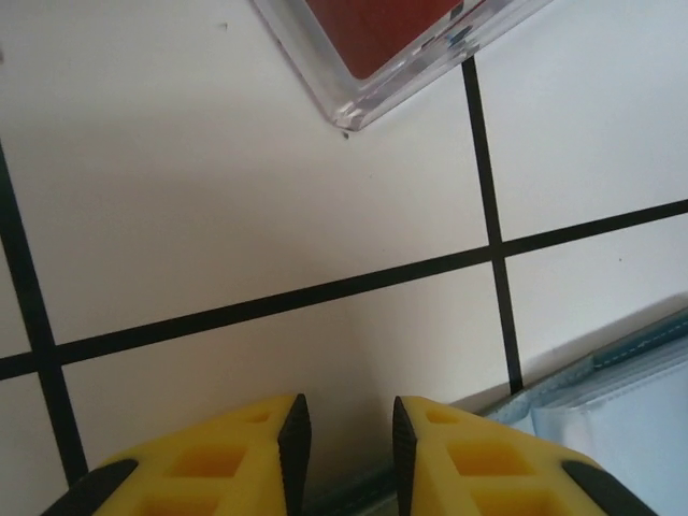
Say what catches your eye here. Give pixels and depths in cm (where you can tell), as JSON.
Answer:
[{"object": "tabletop", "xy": [215, 194], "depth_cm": 8.6}, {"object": "clear box", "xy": [355, 95]}]

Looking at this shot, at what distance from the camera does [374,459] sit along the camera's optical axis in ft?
0.325

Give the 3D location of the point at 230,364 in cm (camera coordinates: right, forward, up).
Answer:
(-2.3, 8.8, -2.2)

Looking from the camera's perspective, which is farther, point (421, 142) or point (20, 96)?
point (421, 142)

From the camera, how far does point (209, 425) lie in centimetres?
7.6

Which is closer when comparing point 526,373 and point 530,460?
point 530,460

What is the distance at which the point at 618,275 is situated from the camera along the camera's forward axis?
11.7cm

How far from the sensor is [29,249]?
7.7cm

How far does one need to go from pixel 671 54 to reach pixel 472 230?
81 millimetres

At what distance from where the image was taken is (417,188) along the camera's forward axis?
0.323 feet

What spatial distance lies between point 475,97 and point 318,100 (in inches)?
1.54

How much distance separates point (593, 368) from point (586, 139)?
2.40 inches

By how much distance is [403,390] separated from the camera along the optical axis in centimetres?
10.0

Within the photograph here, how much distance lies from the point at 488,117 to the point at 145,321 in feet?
0.295

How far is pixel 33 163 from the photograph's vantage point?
7.7 cm

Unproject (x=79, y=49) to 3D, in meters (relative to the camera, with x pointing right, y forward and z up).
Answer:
(-0.049, 0.078, 0.039)

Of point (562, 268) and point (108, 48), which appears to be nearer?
point (108, 48)

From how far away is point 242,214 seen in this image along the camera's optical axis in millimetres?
88
